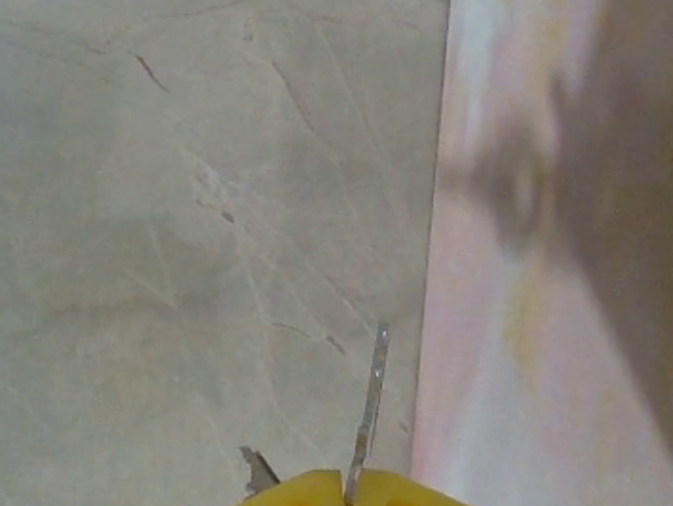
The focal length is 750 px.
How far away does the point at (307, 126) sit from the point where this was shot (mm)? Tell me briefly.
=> Approximately 131 mm.
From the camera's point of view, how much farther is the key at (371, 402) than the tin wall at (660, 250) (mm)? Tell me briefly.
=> By about 50 mm.
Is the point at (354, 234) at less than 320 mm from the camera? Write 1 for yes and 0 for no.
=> 1
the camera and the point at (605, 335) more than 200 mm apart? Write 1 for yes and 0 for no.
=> 0
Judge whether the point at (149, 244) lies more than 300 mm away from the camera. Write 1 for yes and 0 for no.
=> 0
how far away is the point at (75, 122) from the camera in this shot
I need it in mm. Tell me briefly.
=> About 117 mm.
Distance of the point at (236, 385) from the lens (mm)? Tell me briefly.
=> Estimated at 135 mm.
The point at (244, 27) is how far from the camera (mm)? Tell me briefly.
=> Approximately 124 mm.
